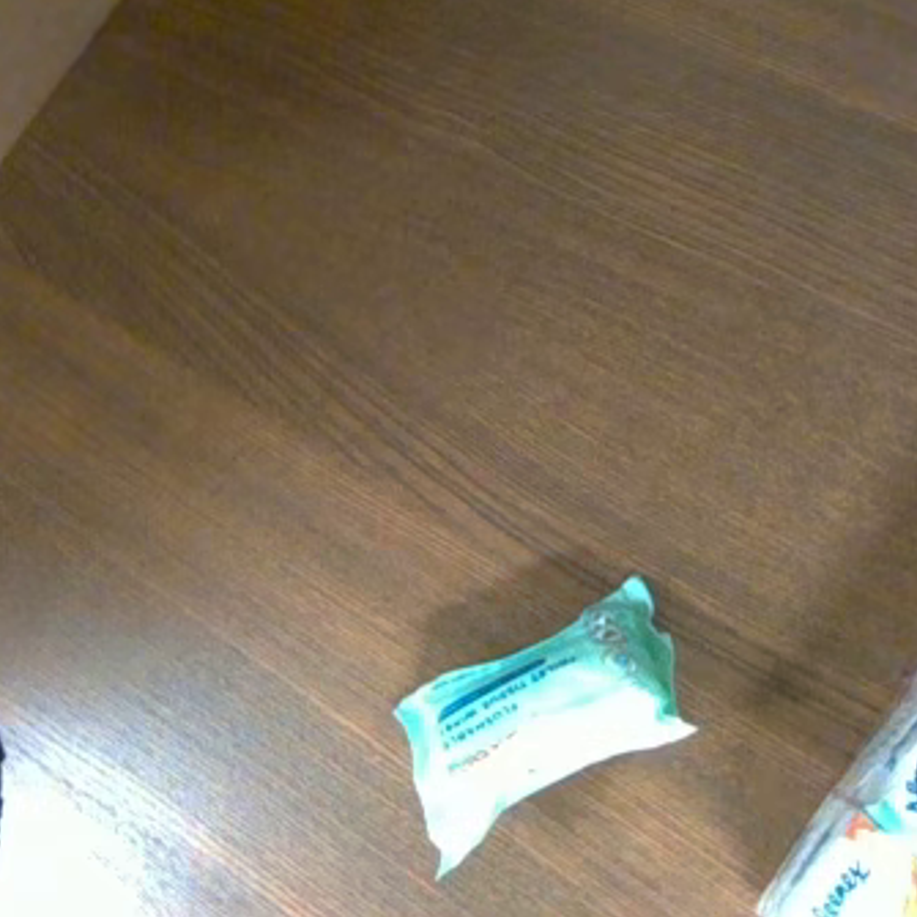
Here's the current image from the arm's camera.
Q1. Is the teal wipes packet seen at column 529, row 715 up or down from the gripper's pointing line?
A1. The gripper should go down.

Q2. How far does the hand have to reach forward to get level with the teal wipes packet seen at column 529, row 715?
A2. Looks like 190 mm.

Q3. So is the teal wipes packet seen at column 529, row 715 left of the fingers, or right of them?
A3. Right, I think.

